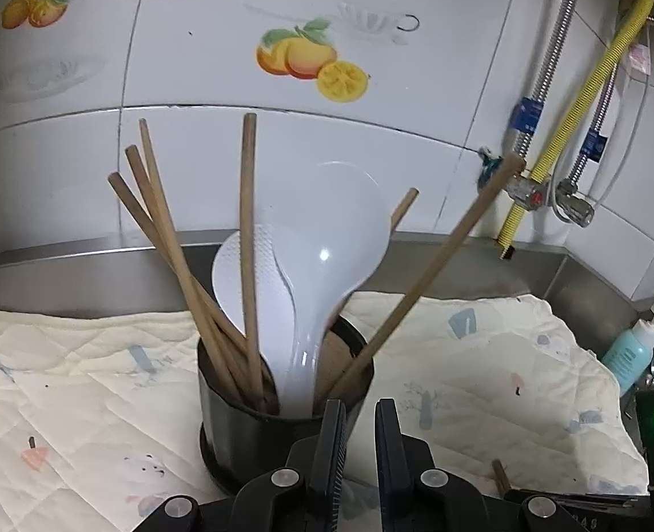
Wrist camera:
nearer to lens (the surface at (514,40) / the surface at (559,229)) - the surface at (514,40)
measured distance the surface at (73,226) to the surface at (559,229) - 26 in
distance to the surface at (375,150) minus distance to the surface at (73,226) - 3 in
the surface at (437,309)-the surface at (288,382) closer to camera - the surface at (288,382)
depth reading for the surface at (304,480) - 3 in
